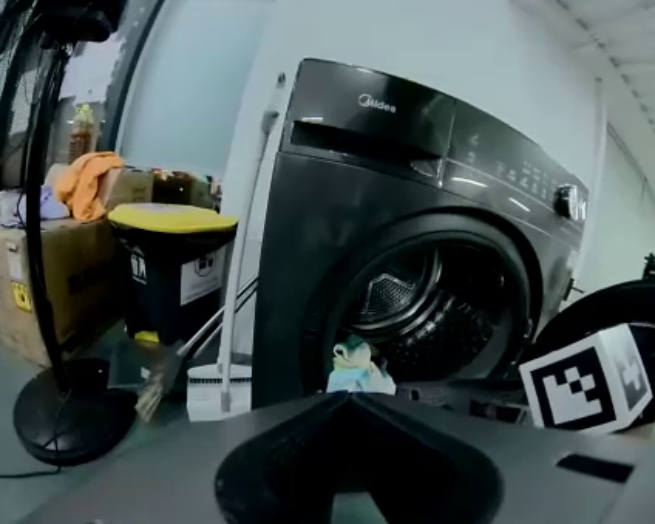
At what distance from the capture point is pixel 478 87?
783mm

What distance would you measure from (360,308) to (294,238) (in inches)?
23.65

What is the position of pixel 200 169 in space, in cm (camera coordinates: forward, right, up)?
(125.4, -74.8, 54.6)

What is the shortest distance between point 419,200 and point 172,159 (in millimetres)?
1511

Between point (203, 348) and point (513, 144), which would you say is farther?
point (203, 348)

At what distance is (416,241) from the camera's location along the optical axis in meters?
0.298

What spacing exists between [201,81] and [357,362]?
65.08 inches

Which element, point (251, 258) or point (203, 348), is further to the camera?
point (251, 258)

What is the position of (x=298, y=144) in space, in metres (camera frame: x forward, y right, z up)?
(0.265, -0.035, 0.140)

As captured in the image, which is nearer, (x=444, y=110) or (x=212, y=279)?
(x=444, y=110)

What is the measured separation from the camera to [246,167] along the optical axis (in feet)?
3.083

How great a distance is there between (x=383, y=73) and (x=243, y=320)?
909 millimetres

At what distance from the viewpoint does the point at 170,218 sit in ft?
2.171

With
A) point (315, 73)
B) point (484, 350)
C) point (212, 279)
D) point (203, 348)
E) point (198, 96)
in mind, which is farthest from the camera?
point (198, 96)

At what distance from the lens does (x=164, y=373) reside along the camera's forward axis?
1.866ft

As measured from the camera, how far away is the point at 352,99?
252mm

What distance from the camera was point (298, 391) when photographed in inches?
13.85

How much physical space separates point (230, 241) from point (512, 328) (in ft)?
3.090

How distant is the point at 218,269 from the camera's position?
90.2 cm

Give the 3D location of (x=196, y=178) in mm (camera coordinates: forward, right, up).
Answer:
(1329, -808, 519)

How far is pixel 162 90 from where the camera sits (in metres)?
1.106

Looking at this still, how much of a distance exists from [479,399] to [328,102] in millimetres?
362

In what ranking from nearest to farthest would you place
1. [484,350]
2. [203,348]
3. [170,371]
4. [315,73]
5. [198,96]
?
[315,73] < [484,350] < [170,371] < [203,348] < [198,96]
